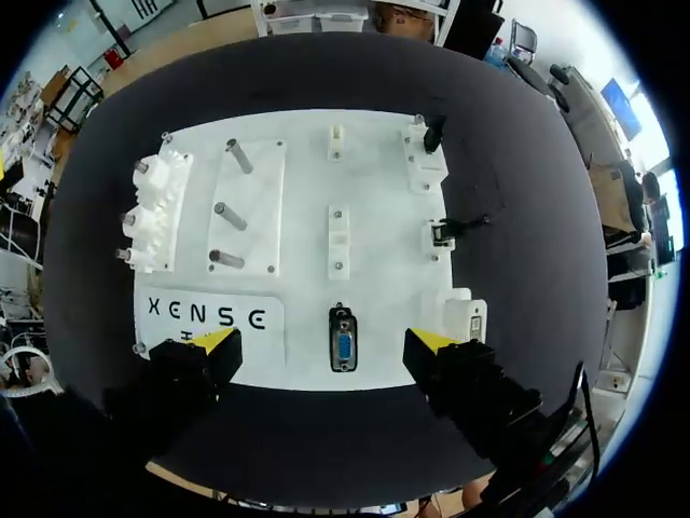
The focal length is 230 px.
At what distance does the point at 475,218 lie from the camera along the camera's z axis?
0.188 meters

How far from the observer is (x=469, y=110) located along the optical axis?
0.697 ft

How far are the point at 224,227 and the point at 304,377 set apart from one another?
0.135m

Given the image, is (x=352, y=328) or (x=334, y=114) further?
(x=334, y=114)

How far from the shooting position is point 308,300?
0.168 m

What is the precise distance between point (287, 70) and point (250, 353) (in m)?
0.314

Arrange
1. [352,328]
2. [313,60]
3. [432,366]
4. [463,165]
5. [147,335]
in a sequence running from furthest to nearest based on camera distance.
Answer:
[313,60]
[463,165]
[147,335]
[352,328]
[432,366]

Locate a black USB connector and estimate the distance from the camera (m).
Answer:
[433,134], 0.145 m

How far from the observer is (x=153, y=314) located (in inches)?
6.24

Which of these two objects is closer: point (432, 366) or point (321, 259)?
point (432, 366)

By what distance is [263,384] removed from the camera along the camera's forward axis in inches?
6.11

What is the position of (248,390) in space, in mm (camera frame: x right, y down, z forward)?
(-71, 117, 159)

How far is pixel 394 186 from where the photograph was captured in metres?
0.183

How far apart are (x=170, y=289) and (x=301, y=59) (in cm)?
31.2

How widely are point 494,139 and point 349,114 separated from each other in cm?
18.6

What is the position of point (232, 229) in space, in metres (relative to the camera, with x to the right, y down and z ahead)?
(-0.080, -0.018, 0.169)

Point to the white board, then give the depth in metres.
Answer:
[291, 183], 0.182 metres

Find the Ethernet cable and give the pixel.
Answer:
(453,227)

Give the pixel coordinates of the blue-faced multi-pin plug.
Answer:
(342, 348)

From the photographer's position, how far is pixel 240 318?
0.529 ft

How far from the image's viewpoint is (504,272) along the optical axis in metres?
0.180
